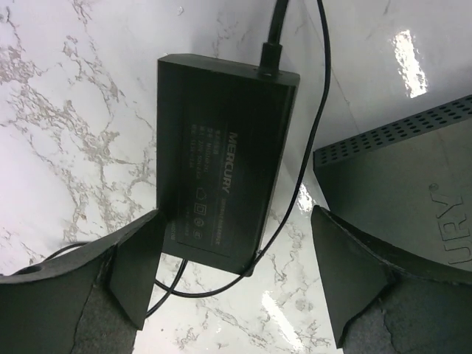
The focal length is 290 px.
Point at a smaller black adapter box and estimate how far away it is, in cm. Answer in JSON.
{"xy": [223, 114], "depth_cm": 11.9}
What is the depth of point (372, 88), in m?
0.135
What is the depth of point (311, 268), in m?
0.193
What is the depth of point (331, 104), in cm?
14.2
